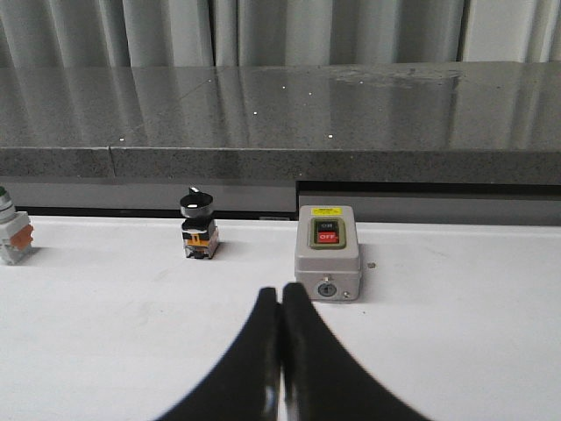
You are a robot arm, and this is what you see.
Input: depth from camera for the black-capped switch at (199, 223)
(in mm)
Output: 447 mm
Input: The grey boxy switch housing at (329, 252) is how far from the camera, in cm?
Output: 38.0 cm
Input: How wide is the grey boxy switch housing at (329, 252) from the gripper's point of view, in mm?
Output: 58 mm
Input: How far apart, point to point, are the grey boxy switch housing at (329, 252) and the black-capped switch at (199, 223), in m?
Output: 0.144 m
